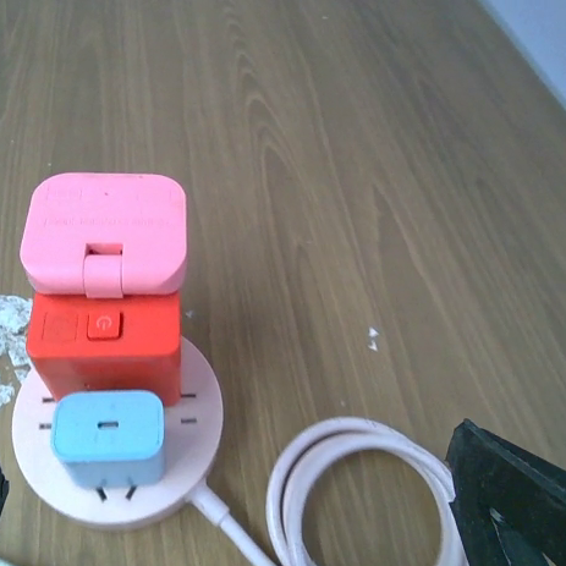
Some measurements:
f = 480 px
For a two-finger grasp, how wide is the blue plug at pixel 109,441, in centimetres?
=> It's about 4 cm across.
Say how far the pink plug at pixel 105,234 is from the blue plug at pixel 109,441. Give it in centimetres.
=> roughly 8 cm
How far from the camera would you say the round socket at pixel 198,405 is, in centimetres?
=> It's about 24 cm away.
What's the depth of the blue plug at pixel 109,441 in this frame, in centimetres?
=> It's about 18 cm away.
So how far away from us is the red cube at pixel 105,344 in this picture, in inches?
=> I'd say 7 in.
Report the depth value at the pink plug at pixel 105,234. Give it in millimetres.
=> It's 192 mm away.
